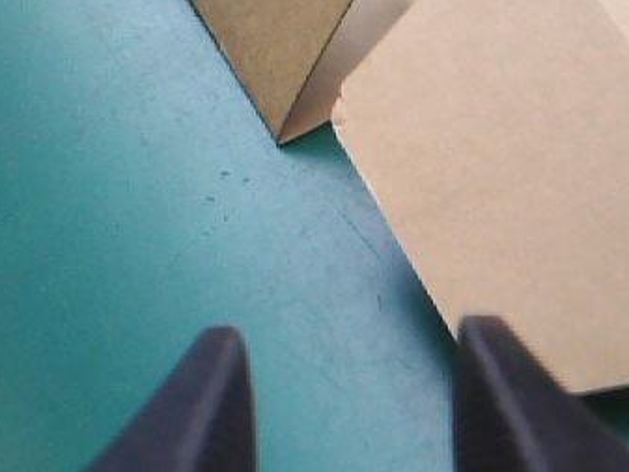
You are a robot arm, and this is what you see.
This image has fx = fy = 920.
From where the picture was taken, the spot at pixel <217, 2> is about 431 millimeters away.
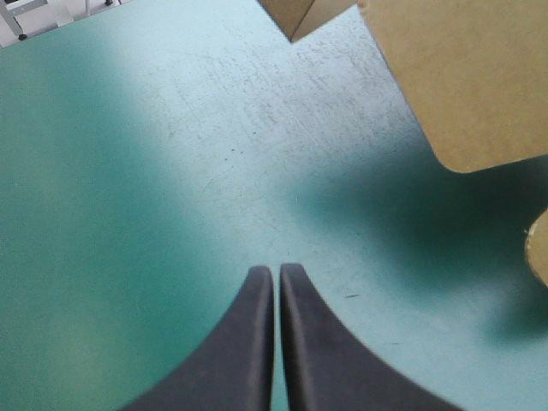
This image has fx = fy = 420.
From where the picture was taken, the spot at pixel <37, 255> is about 376 millimeters away.
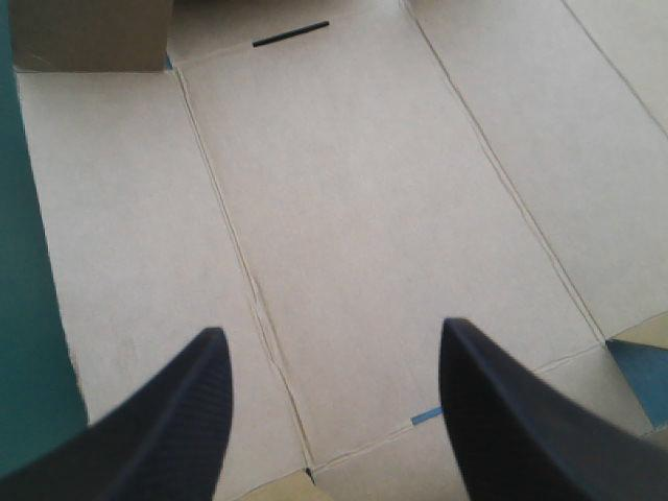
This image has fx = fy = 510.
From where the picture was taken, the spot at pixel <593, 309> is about 303 millimeters away.
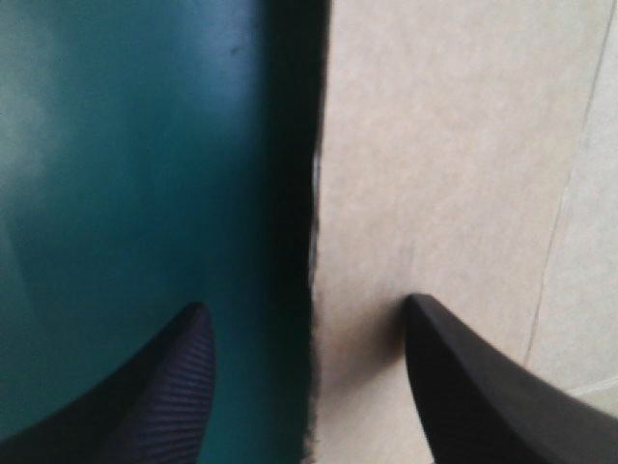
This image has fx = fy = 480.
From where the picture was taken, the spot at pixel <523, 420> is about 67 millimeters away.
